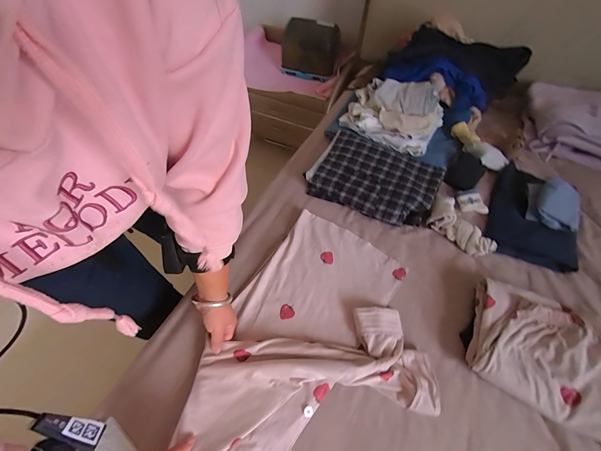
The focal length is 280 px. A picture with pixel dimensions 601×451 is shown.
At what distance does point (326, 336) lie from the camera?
0.52 m

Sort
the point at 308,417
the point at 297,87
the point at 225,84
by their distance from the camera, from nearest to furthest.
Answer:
the point at 225,84 → the point at 308,417 → the point at 297,87

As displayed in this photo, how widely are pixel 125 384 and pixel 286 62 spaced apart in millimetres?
1307

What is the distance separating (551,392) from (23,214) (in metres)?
0.68

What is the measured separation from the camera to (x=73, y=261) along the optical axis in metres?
0.25

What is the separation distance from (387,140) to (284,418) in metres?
0.69

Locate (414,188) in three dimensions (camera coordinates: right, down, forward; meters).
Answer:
(0.272, -0.089, 0.667)

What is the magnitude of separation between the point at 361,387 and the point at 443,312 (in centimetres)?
22.4

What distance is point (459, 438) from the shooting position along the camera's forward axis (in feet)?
1.44

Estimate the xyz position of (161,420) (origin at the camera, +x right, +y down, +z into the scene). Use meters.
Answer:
(-0.233, 0.327, 0.464)

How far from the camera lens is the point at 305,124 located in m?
1.34

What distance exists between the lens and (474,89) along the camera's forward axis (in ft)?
2.64

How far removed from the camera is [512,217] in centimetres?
66.7

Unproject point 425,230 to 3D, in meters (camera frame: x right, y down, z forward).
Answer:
(0.297, 0.012, 0.664)

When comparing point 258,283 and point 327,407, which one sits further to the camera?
point 258,283

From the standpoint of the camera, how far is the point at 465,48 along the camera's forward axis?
81.4cm

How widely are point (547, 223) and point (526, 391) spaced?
383 mm

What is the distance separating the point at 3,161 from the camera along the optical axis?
132 mm

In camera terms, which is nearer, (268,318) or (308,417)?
(308,417)

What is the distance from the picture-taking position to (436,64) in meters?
0.85

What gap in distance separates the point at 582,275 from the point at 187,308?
825 mm

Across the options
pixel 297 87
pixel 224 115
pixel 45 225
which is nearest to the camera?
pixel 45 225

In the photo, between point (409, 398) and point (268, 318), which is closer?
point (409, 398)
